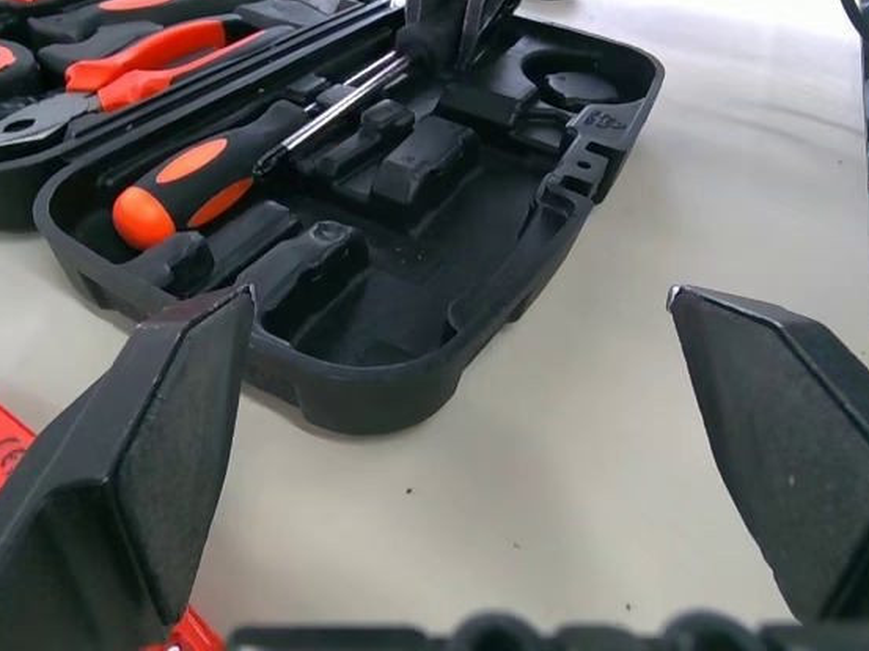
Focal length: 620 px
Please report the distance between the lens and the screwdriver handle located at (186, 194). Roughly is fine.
Around 0.20 m
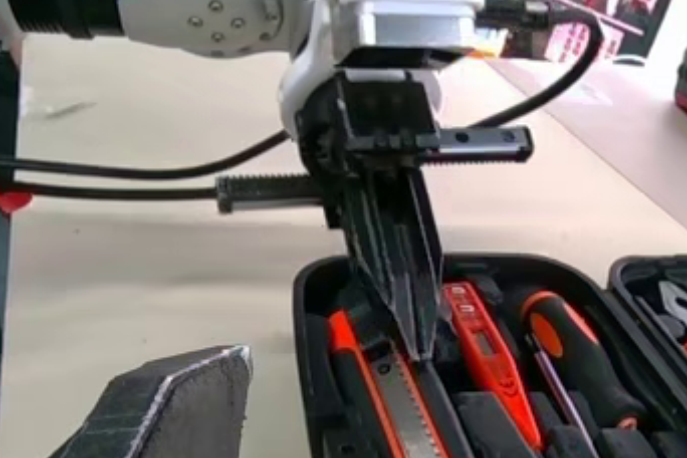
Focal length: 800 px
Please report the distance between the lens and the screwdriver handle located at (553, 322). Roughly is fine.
Around 0.32 m
